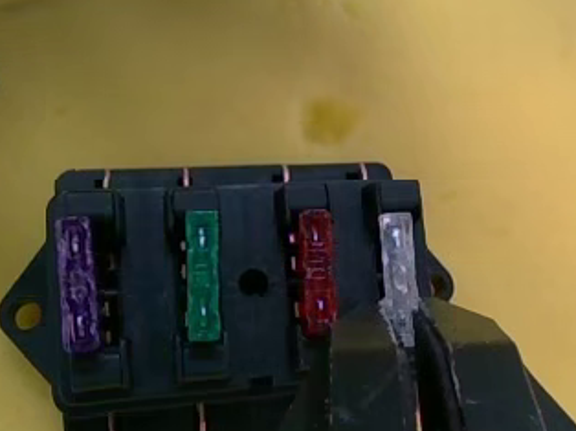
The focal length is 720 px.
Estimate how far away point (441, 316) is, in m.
0.096
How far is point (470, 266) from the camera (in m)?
0.153
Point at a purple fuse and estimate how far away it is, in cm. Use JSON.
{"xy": [72, 232], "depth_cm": 12.0}
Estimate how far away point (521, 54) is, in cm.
16.9
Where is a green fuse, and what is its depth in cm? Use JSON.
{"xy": [202, 226], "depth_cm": 12.7}
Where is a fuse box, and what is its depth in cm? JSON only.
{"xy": [182, 294], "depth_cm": 12.6}
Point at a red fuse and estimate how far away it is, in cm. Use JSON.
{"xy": [316, 244], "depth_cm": 12.8}
